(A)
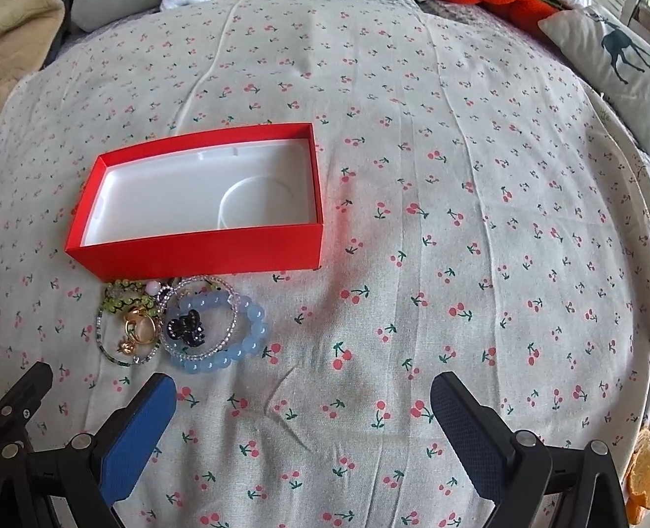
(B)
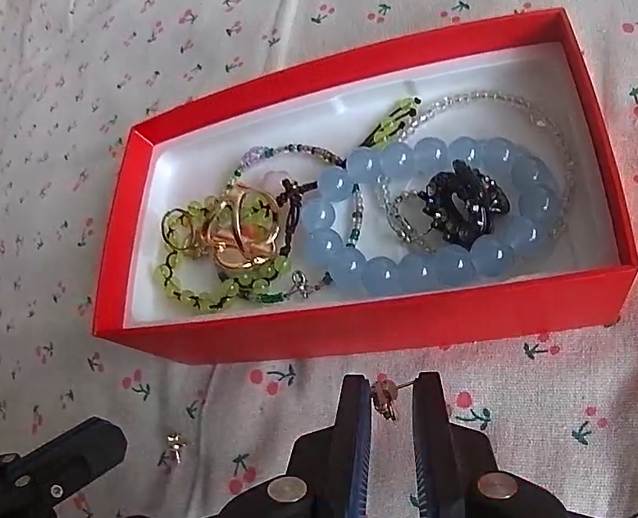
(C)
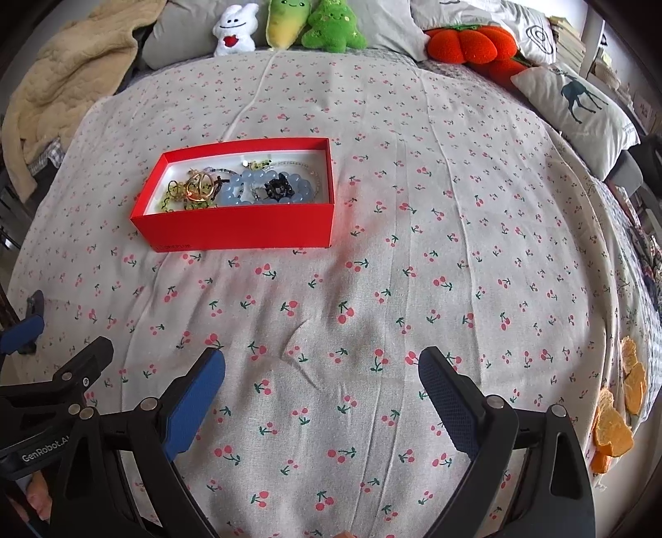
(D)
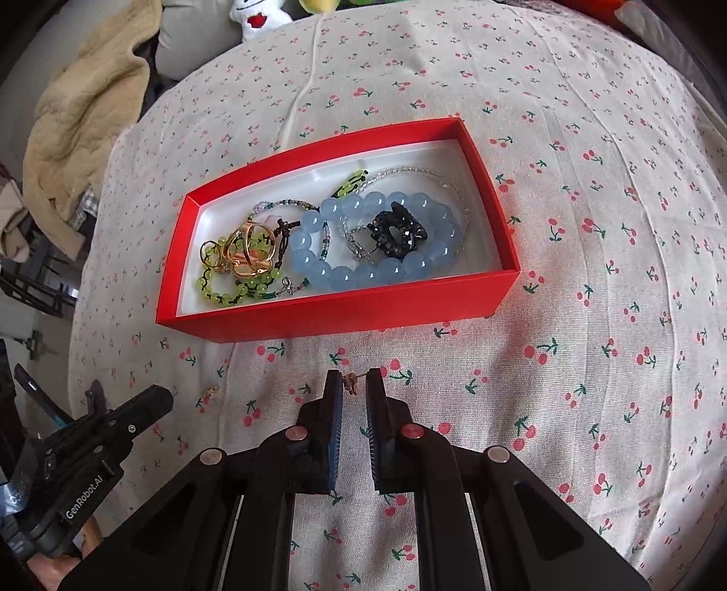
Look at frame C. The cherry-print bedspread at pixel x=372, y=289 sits 20.8 centimetres from the camera.
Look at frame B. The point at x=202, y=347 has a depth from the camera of 18.6 centimetres.
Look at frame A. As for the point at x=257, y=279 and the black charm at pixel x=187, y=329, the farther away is the point at x=257, y=279.
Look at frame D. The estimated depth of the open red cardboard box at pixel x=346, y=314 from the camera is 12.5 centimetres.
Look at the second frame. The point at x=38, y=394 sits 26.5 centimetres from the camera.
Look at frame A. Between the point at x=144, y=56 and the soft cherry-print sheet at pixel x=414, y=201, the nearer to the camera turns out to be the soft cherry-print sheet at pixel x=414, y=201.
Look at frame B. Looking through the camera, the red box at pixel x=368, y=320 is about 14.4 centimetres away.
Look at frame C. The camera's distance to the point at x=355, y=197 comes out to 25.5 centimetres.
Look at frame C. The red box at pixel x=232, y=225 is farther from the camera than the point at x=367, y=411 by 4.0 centimetres.
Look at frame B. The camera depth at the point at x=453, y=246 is 14.1 centimetres.
